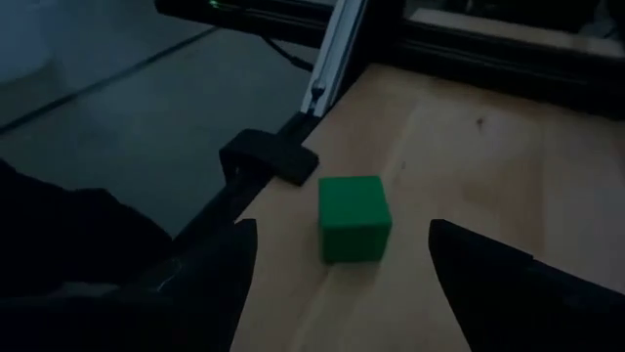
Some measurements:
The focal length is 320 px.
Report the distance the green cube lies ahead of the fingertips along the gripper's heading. 27 millimetres.
